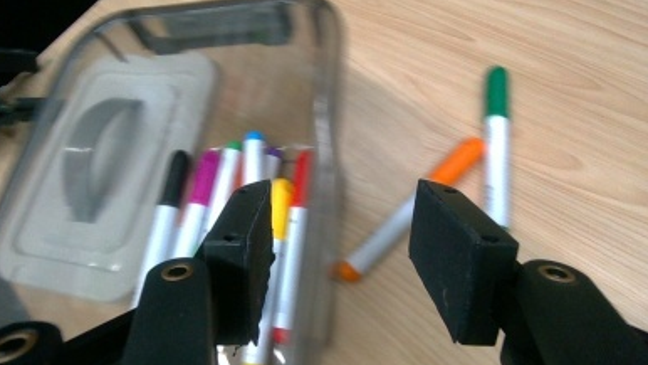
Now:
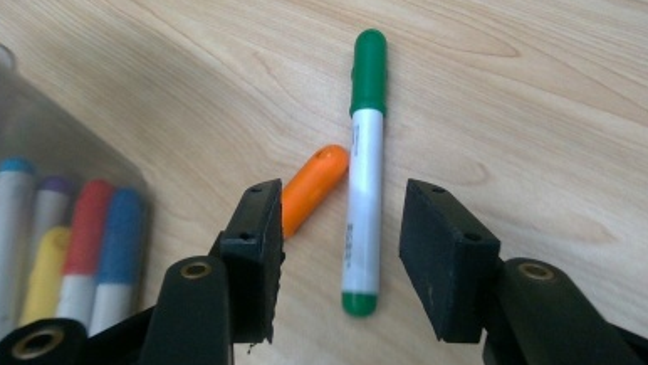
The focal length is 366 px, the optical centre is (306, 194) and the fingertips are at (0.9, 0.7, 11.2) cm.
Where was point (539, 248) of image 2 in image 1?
[620, 211]
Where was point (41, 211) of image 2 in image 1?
[268, 167]
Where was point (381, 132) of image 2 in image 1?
[508, 131]
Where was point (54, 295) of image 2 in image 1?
[283, 218]
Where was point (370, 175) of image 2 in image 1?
[502, 157]
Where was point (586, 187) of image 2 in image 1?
out of view
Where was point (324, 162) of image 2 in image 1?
[470, 147]
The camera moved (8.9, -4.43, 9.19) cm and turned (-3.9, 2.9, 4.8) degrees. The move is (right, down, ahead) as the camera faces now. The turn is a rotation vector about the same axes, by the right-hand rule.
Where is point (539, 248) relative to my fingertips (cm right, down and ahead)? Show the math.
In image 1: (620, 211)
Lens distortion: small
With the camera's turn undone = (620, 211) rotated by (3.9, -2.9, -4.8) degrees = (589, 161)
Shift in y = 161 − 248 = -87 px
Pixels from centre = 161 − 194 = -33 px
Depth = (focal length × move down − pixels from centre × move ahead) / shift = (366 × (-4.43) − (-33) × 9.19) / (-87) = (-1621.38 − (-303.27)) / (-87) = -1318.11 / (-87) = 15.2 cm
Right of the camera = (x − centre x) × depth / focal length = (539 − 306) × 15.2 / 366 = 9.7 cm
Down from the camera = (y − centre y) × depth / focal length = (248 − 194) × 15.2 / 366 = 2.2 cm
Offset = (right, down, depth) − fingertips = (9.7, 2.2, 15.2) − (0.9, 0.7, 11.2) = (8.8, 1.5, 4.0) cm
Between the fingers? no
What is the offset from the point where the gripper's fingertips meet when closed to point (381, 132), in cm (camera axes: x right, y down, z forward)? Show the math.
In image 1: (508, 131)
Lens distortion: small
With the camera's turn undone = (508, 131) rotated by (3.9, -2.9, -4.8) degrees = (480, 91)
Shift in x = 480 − 381 = 99 px
Pixels from centre = 480 − 306 = 174 px
Depth = (focal length × move right − pixels from centre × move ahead) / shift = (366 × 8.9 − 174 × 9.19) / 99 = (3257.4 − 1599.06) / 99 = 1658.34 / 99 = 16.8 cm
Right of the camera = (x − centre x) × depth / focal length = (381 − 306) × 16.8 / 366 = 3.4 cm
Down from the camera = (y − centre y) × depth / focal length = (132 − 194) × 16.8 / 366 = -2.8 cm
Offset = (right, down, depth) − fingertips = (3.4, -2.8, 16.8) − (0.9, 0.7, 11.2) = (2.5, -3.5, 5.6) cm
Between the fingers? no
